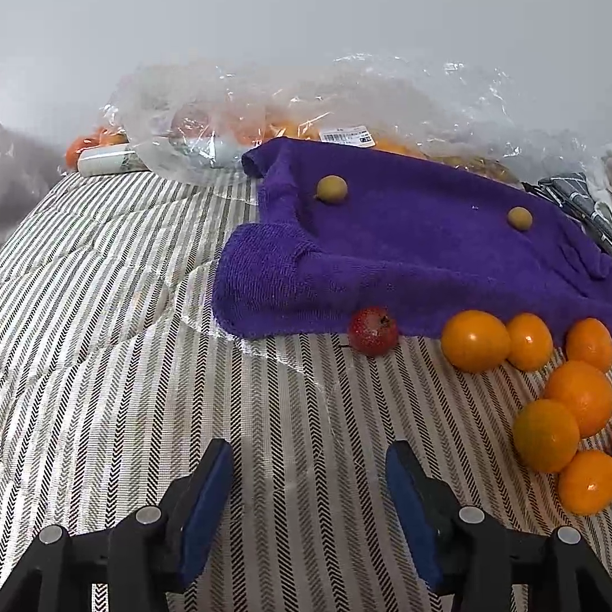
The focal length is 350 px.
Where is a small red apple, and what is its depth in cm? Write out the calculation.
Pixel: (370, 332)
Opposite edges: (347, 331), (398, 331)
Apparent size = 398 - 347 = 51 px
Actual size ≈ 2.4 cm
Distance from the camera = focal length * actual size / apparent size = 350 * 2.4 / 51 = 16.5 cm
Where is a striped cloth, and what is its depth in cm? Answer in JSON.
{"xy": [84, 376], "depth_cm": 13.8}
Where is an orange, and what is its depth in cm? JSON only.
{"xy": [581, 386], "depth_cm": 13.4}
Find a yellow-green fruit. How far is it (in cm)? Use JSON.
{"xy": [332, 187], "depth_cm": 24.7}
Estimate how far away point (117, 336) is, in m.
0.156
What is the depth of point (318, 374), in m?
0.158
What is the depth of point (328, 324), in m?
0.169
